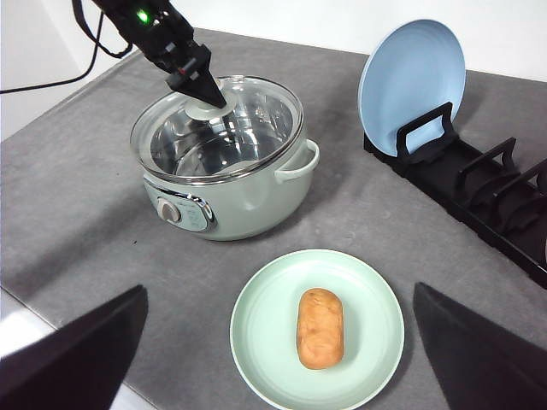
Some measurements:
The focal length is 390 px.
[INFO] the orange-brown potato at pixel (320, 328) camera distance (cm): 41.3
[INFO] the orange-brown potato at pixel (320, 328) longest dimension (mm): 88
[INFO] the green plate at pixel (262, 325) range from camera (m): 0.472
